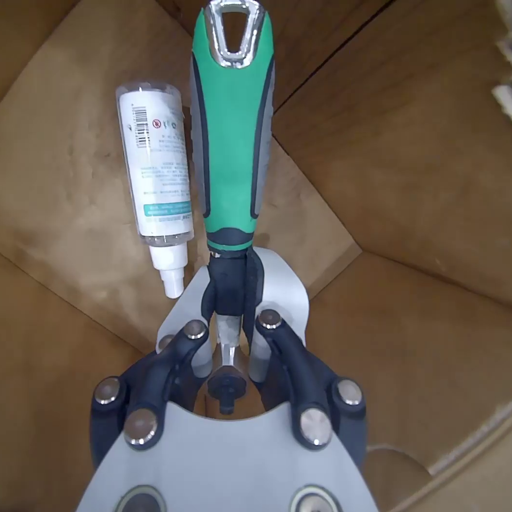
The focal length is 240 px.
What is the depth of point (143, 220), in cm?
15.6
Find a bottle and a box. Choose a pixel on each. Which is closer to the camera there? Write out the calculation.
Bottle: pixel (157, 160), depth ≈ 14.8 cm
Box: pixel (422, 160), depth ≈ 10.4 cm
Depths: 10.4 < 14.8
Closer: box
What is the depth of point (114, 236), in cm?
19.3
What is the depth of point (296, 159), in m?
0.20
